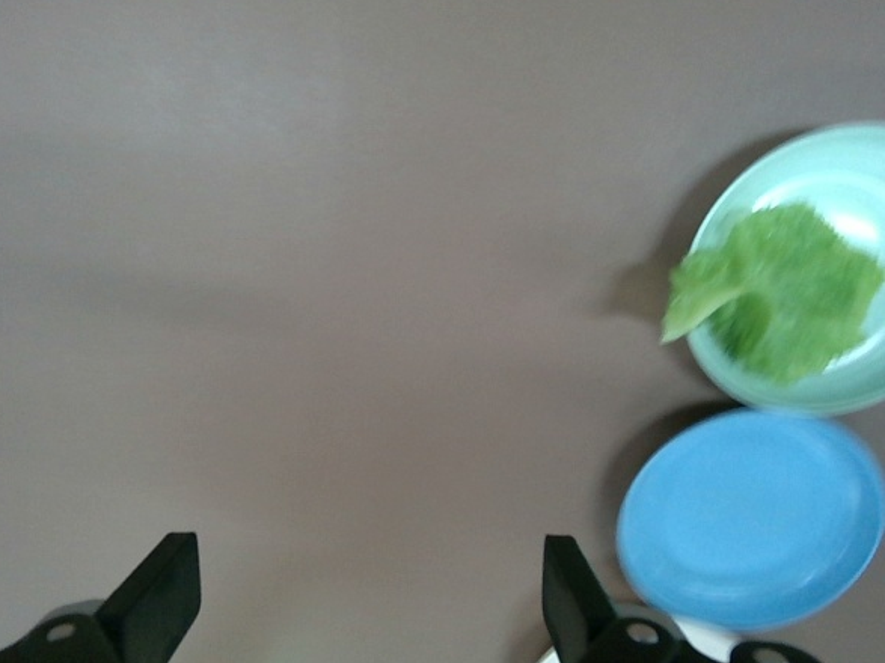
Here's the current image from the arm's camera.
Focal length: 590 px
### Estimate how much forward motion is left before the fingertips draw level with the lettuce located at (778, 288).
About 24.4 centimetres along the axis.

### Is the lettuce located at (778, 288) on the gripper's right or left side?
Right, no doubt.

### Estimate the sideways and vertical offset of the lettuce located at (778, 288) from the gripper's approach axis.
It's 26.6 centimetres to the right and 8.2 centimetres up in the gripper's frame.

